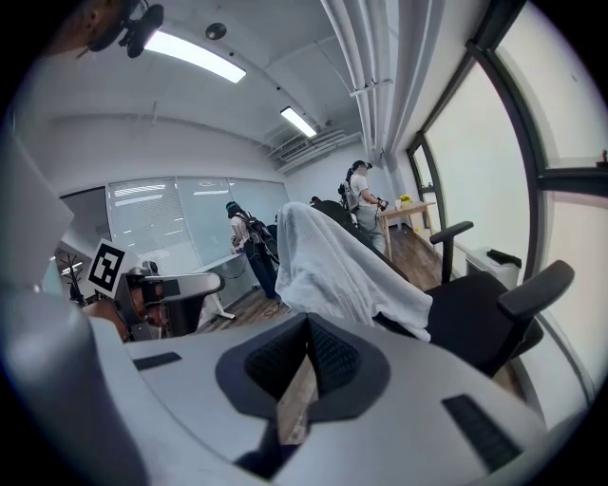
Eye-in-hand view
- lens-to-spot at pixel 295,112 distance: 6.3 feet
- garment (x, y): 332,266
